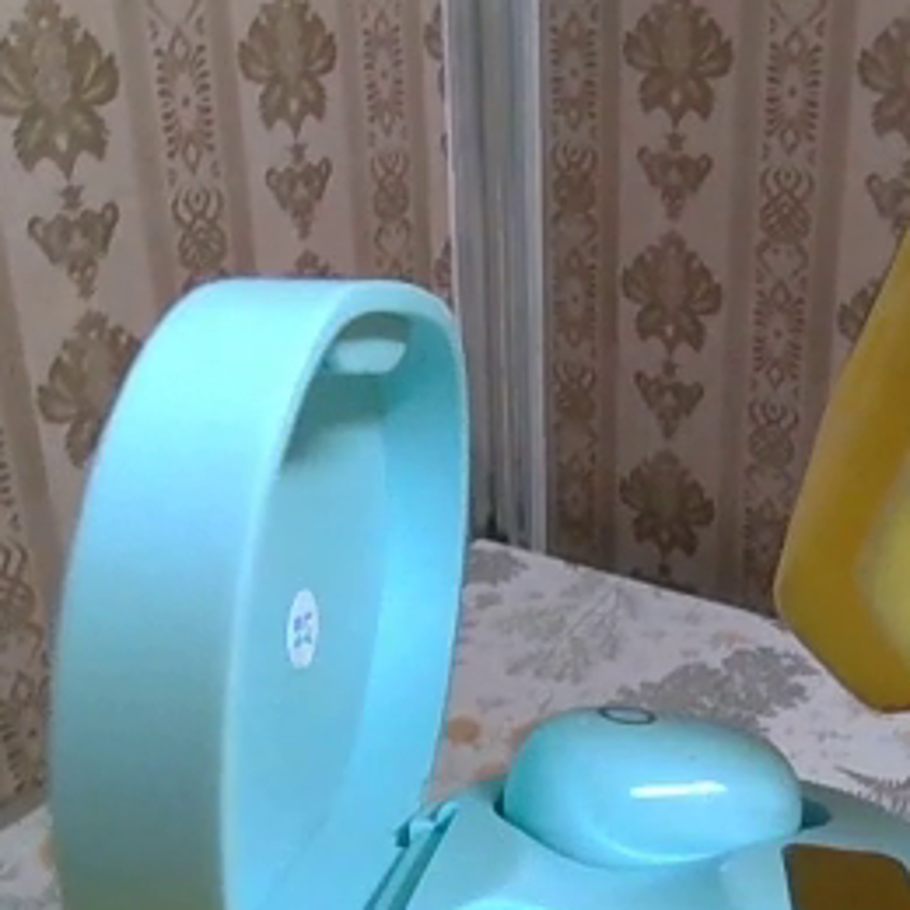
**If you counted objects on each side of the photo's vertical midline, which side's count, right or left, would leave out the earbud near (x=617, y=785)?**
left

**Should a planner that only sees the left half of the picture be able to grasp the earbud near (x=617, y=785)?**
no

